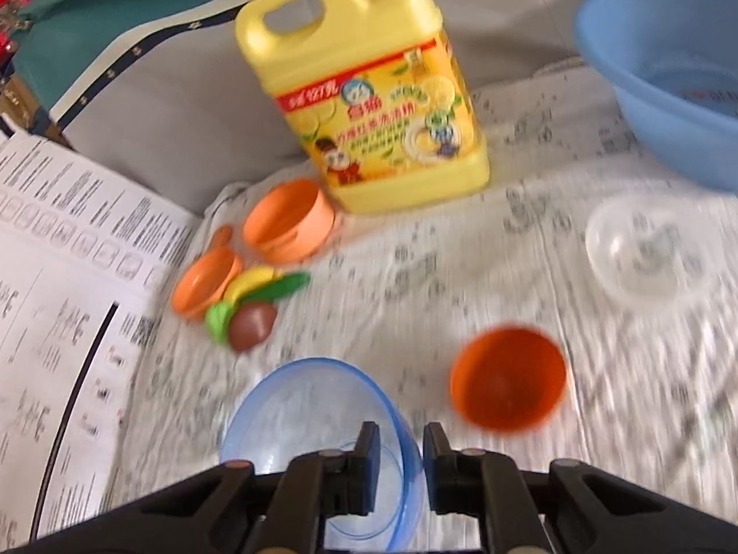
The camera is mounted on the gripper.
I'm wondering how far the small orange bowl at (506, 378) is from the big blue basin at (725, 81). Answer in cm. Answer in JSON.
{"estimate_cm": 40.5}
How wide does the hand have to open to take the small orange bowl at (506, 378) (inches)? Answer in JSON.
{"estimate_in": 2.6}
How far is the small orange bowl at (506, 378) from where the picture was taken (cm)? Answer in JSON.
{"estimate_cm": 25.3}
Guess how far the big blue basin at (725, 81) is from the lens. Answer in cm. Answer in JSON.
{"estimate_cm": 29.7}
